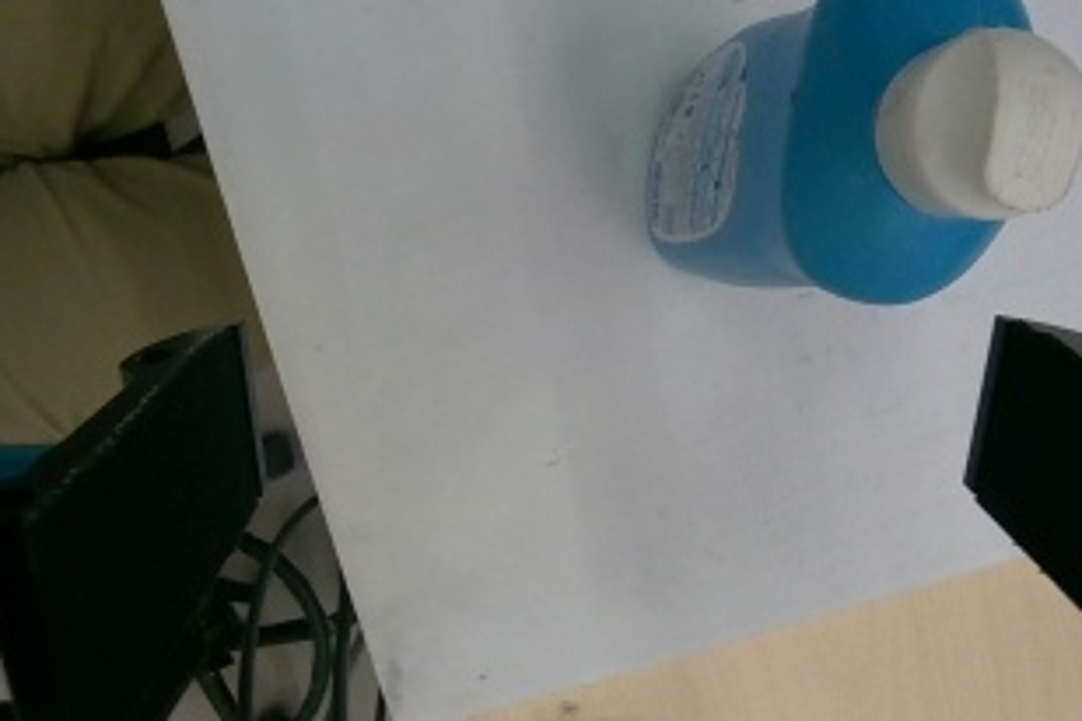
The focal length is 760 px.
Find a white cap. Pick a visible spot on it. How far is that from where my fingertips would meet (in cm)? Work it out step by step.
Where the fingertips would meet: at (591, 344), depth: about 11.2 cm
White cap: at (982, 117), depth: about 12.3 cm
Ahead = object depth - fingertip depth = 12.3 - 11.2 = 1.1 cm
Right of the fingertips: about 6.4 cm
Down from the fingertips: about -3.6 cm
Straight-line distance = sqrt(ahead^2 + right^2 + down^2) = sqrt(1.1^2 + 6.4^2 + (-3.6)^2) = 7.4 cm
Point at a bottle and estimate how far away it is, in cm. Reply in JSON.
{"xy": [873, 127], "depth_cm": 14.5}
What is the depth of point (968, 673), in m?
0.366
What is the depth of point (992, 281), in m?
0.330
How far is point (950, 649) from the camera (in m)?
0.364
